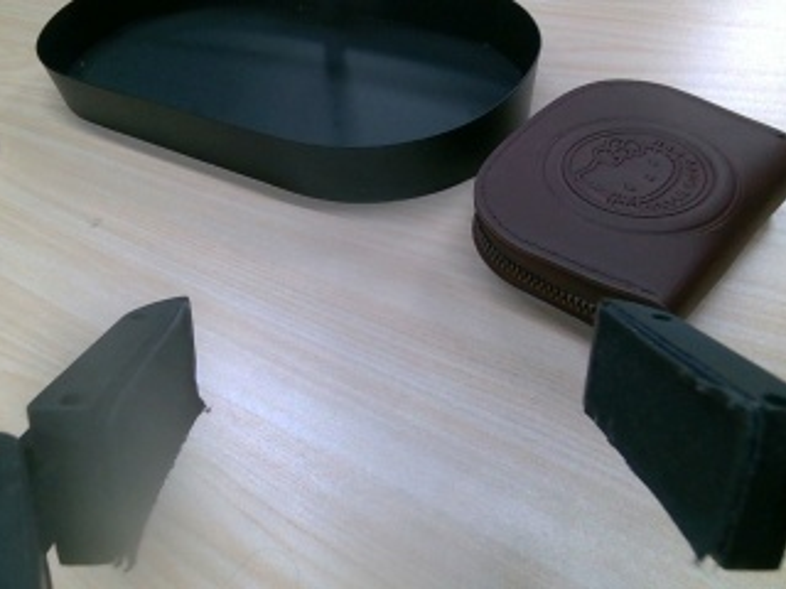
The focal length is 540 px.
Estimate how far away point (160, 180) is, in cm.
25.9
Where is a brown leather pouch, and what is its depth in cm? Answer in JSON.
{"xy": [632, 190], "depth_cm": 18.1}
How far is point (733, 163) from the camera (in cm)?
18.1
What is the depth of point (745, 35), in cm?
27.5
